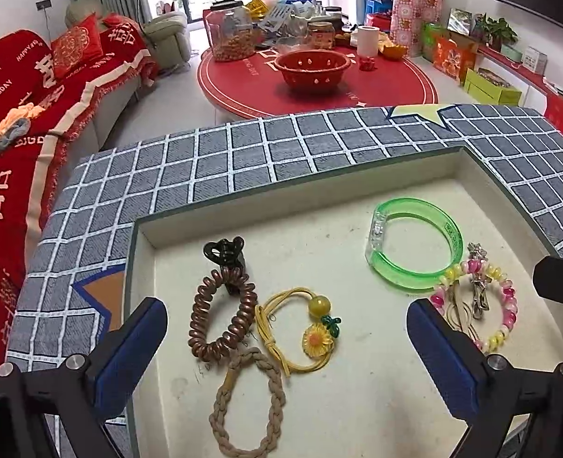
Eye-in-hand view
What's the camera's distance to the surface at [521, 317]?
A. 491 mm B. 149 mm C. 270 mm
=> B. 149 mm
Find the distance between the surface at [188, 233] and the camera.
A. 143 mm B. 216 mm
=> B. 216 mm
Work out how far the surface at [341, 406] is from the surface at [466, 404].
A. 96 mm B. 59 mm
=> A. 96 mm
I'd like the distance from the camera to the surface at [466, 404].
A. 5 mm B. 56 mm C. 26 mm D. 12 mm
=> B. 56 mm
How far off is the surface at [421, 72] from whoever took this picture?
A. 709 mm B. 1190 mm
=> A. 709 mm
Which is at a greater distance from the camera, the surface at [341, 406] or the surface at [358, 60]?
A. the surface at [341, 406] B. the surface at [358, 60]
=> B. the surface at [358, 60]
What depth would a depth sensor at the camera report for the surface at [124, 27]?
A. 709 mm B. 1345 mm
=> B. 1345 mm
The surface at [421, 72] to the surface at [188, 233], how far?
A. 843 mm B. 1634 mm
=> A. 843 mm
